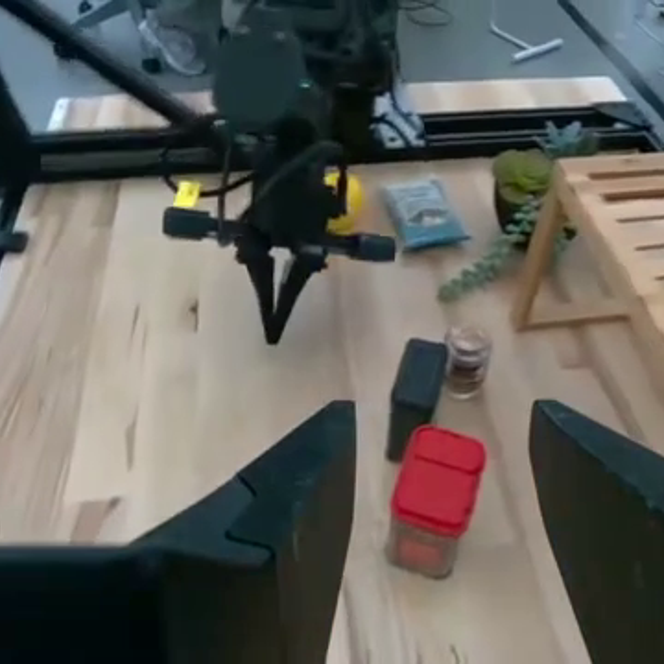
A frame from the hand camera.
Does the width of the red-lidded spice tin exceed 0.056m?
No.
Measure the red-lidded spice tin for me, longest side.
Estimated 0.097m.
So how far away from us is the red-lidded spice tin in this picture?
The red-lidded spice tin sits about 0.344m away.
